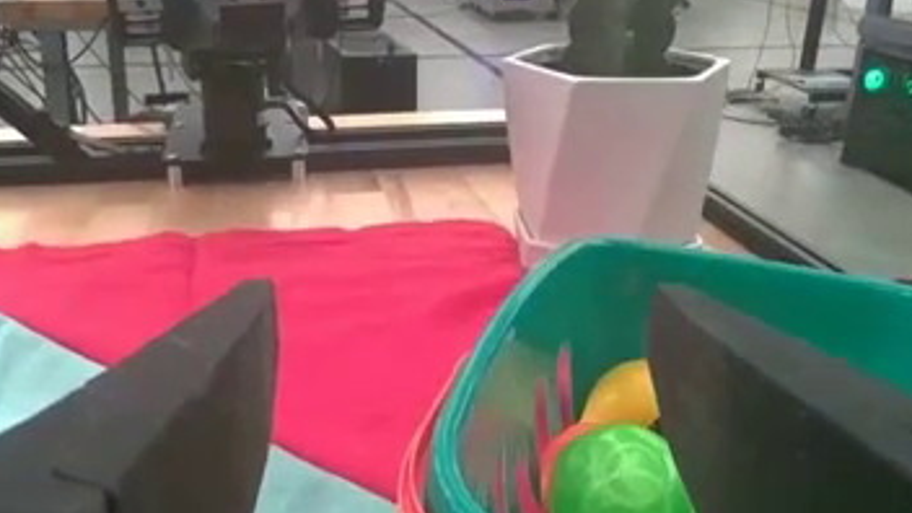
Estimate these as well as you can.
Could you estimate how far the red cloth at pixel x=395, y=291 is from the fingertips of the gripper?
approx. 42.4 centimetres
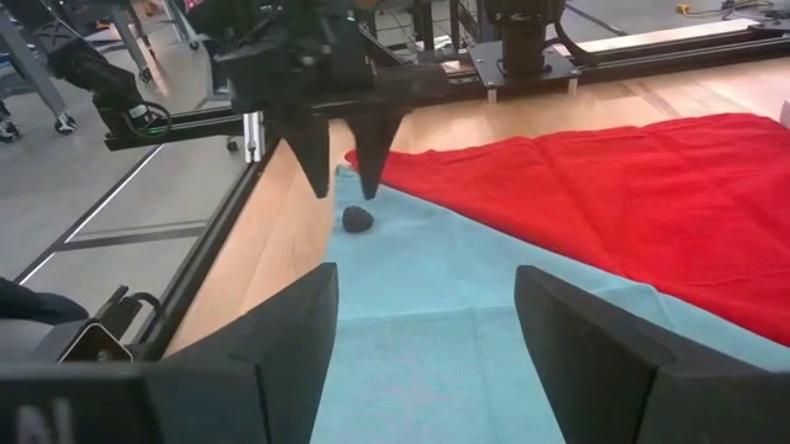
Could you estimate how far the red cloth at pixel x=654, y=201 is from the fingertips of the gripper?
approx. 30.1 centimetres
